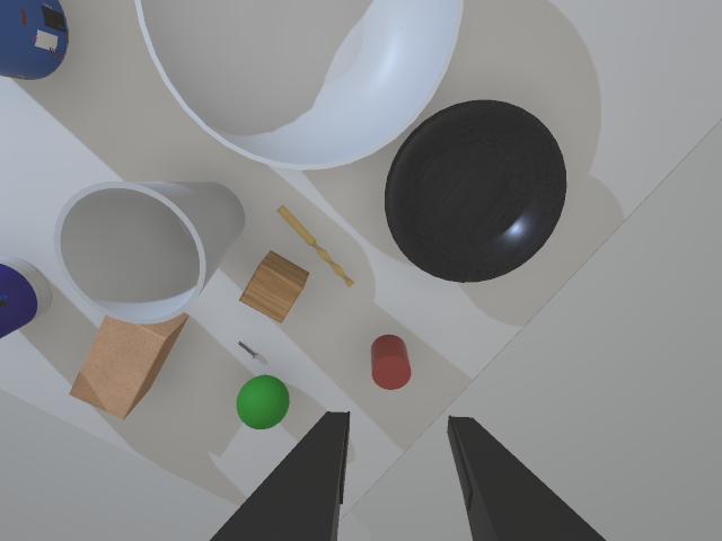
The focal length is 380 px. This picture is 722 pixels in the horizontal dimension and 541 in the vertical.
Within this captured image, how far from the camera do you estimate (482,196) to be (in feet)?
0.91

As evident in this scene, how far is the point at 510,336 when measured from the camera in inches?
12.58

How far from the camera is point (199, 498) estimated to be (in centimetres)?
159.7

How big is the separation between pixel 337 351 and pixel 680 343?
1554 millimetres

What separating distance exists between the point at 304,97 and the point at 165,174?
116mm

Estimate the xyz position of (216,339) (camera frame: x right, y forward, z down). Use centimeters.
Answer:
(-12.2, 32.1, 5.8)

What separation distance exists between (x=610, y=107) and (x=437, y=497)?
67.26 inches

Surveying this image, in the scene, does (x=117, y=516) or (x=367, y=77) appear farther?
(x=117, y=516)

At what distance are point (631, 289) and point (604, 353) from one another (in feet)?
0.82

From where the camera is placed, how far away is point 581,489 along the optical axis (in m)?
1.58

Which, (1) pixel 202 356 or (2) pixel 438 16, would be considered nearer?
(2) pixel 438 16

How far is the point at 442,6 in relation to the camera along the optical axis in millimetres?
209

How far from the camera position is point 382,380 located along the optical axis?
29.5 cm

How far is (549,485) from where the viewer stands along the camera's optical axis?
1568mm

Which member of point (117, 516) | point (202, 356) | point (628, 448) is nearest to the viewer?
point (202, 356)

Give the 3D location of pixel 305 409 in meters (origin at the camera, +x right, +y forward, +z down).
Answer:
(-0.050, 0.344, 0.126)

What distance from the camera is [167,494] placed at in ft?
5.21
